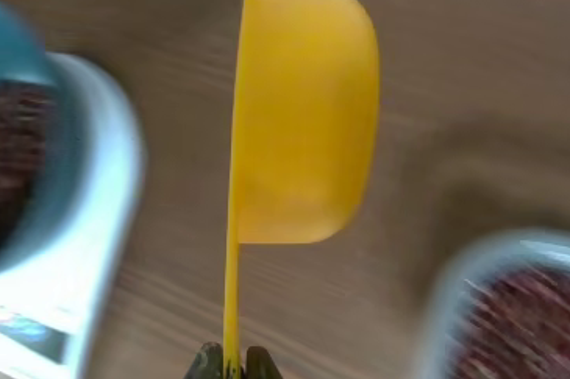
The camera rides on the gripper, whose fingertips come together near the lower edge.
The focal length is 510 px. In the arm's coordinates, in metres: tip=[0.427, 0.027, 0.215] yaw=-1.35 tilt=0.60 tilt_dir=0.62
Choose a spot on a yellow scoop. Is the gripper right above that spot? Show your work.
Yellow scoop: pixel (309, 74)
Where the gripper would land: (335, 284)
Gap right in the image ≈ 0.012 m (measured in the arm's xy plane; from this camera angle, the point appears left of the landing spot)
Gap up in the image ≈ 0.060 m
Image right, in the arm's axes = (cos(yaw), sin(yaw)) = (cos(-1.35), sin(-1.35)) = (0.219, -0.976)
Image up, in the arm's axes = (-sin(yaw), cos(yaw)) = (0.976, 0.219)
Move = gap right · image right + gap up · image up = 0.012 · (0.219, -0.976) + 0.060 · (0.976, 0.219) = (0.061, 0.001) m
Goal = tip + move = (0.427, 0.027) + (0.061, 0.001) = (0.488, 0.028) m
Distance to move = √(0.061² + 0.001²) = 0.061 m
Lined up (within 0.02 m)? 0.061 ≥ 0.02, so no
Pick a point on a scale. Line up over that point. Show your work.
Scale: pixel (17, 320)
Where the gripper would land: (335, 284)
Gap right in the image ≈ -0.215 m
Gap up in the image ≈ -0.030 m
Image right, in the arm's axes = (cos(yaw), sin(yaw)) = (cos(-1.35), sin(-1.35)) = (0.219, -0.976)
Image up, in the arm's axes = (-sin(yaw), cos(yaw)) = (0.976, 0.219)
Move = gap right · image right + gap up · image up = -0.215 · (0.219, -0.976) + (-0.030) · (0.976, 0.219) = (-0.076, 0.203) m
Goal = tip + move = (0.427, 0.027) + (-0.076, 0.203) = (0.351, 0.230) m
Distance to move = √((-0.076)² + 0.203²) = 0.217 m
Lined up before moving (within 0.02 m)? 0.217 ≥ 0.02, so no
